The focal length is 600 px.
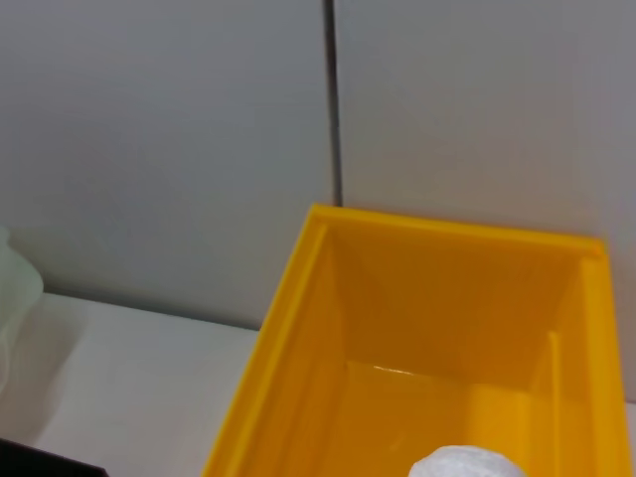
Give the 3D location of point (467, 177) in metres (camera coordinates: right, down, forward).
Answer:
(0.070, -0.031, 0.297)

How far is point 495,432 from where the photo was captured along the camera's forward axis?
13.51 inches

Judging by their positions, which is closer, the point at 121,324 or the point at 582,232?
the point at 582,232

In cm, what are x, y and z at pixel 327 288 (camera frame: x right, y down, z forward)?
(0.1, 2.7, 32.7)

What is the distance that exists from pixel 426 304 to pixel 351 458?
0.310ft

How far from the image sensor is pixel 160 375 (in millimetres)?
383

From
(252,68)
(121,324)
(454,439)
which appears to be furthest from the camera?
(121,324)

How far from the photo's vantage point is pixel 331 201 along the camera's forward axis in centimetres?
32.8

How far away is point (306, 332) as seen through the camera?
29.9 cm

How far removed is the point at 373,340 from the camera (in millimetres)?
366

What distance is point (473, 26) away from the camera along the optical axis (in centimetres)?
24.7

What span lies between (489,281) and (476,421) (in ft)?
0.29

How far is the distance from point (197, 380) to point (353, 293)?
11.6cm

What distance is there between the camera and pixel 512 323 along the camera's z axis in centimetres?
33.1

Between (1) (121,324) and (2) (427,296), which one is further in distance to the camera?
(1) (121,324)

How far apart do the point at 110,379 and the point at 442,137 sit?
9.99 inches

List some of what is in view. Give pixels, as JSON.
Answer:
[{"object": "paper ball", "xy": [467, 463]}]

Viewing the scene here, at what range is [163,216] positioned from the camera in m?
0.38
